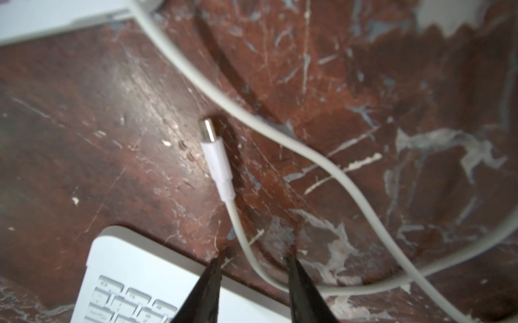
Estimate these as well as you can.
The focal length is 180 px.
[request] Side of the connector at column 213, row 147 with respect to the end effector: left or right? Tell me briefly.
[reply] Relative to the gripper, the connector at column 213, row 147 is on the left.
